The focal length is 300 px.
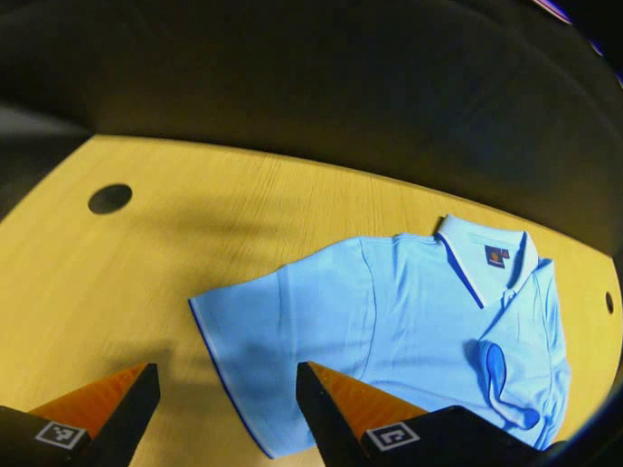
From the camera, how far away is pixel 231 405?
166mm

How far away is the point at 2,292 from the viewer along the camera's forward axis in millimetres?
154

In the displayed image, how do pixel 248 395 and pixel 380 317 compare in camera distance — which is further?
pixel 380 317

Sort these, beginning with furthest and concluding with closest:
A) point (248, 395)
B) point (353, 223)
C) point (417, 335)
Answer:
point (353, 223) > point (417, 335) > point (248, 395)

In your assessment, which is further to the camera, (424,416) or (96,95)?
(96,95)

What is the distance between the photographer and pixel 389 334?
0.226 meters

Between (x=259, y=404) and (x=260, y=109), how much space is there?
300 millimetres

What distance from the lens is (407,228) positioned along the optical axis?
306 mm

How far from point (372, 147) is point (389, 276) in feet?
0.511

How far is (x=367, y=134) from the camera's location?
287 mm

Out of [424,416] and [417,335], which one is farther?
[417,335]

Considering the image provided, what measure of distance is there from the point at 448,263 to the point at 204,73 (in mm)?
324

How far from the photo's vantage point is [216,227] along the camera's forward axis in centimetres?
25.9

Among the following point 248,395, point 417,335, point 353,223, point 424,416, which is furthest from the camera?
point 353,223

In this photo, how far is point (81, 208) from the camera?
0.240 meters

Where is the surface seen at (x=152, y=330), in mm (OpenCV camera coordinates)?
(-118, 87, 187)

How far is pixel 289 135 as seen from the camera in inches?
11.96

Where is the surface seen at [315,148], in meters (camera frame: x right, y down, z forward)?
(0.008, -0.110, 0.320)

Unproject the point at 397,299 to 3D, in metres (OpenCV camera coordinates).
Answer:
(0.080, 0.065, 0.249)

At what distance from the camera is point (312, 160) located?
1.114ft

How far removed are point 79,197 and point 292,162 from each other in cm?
25.9

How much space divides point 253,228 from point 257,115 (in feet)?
0.450
